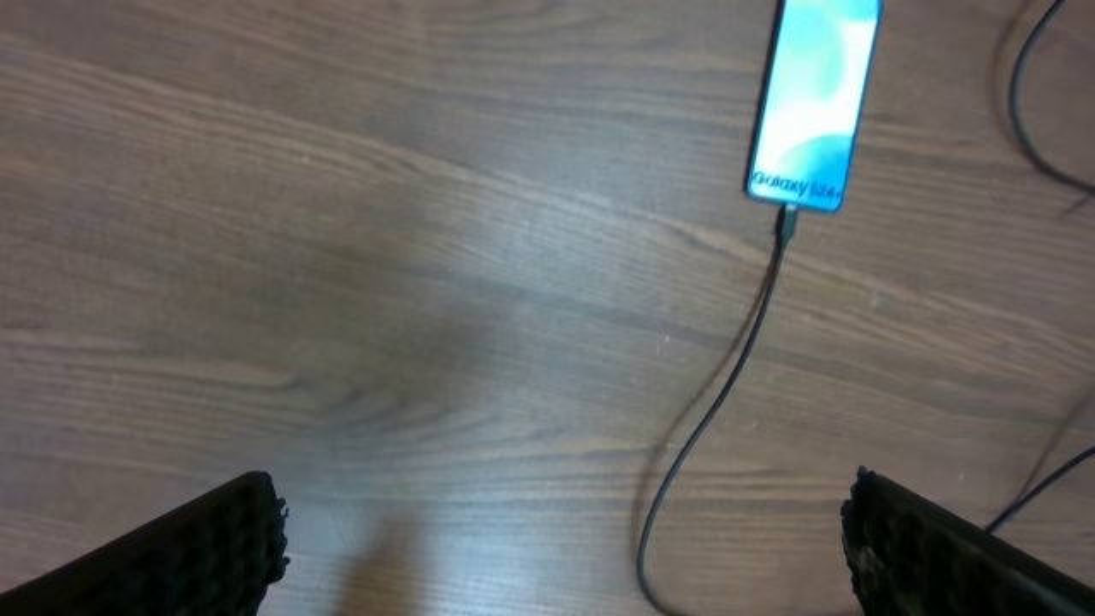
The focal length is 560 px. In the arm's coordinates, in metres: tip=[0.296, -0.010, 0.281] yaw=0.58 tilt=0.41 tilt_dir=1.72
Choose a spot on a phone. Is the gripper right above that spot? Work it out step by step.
Phone: pixel (827, 31)
Where the gripper would land: (471, 322)
Error right in the picture ≈ 0.248 m
Error up in the picture ≈ 0.206 m
Picture right, in the arm's axes = (cos(yaw), sin(yaw)) = (cos(0.58), sin(0.58)) = (0.836, 0.548)
Picture up, in the arm's axes = (-sin(yaw), cos(yaw)) = (-0.548, 0.836)
Move = error right · picture right + error up · picture up = 0.248 · (0.836, 0.548) + 0.206 · (-0.548, 0.836) = (0.094, 0.308) m
Target = tip + move = (0.296, -0.010) + (0.094, 0.308) = (0.390, 0.298) m
Length of the move = √(0.094² + 0.308²) = 0.322 m
Lined up (within 0.02 m)? 0.322 ≥ 0.02, so no
